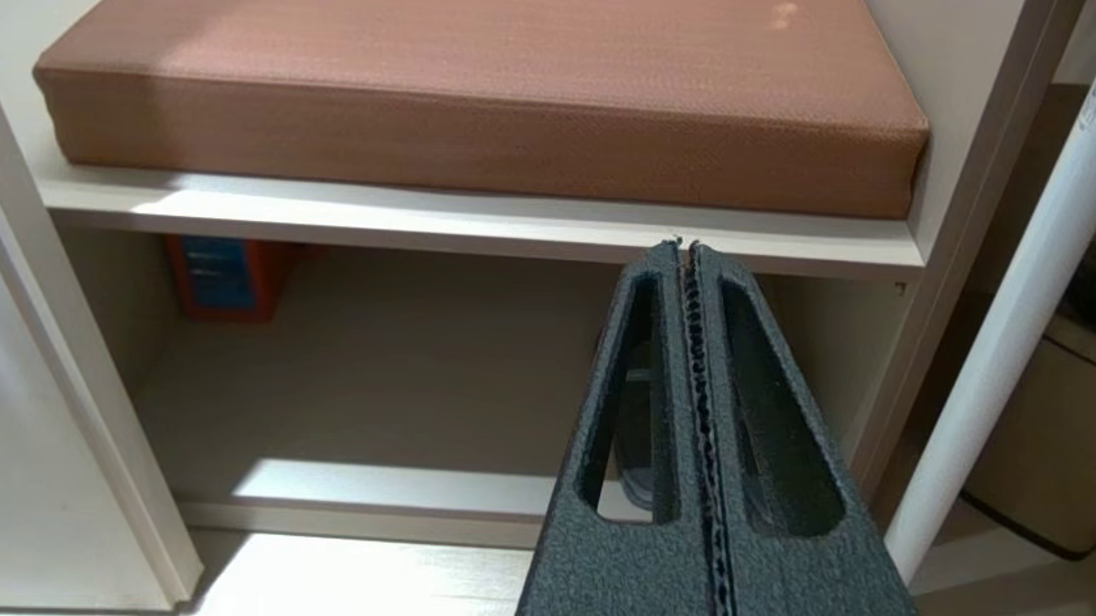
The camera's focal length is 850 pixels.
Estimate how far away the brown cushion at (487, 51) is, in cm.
67.7
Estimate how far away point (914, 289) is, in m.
0.658
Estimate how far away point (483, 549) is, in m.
0.912
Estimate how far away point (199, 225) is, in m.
0.649
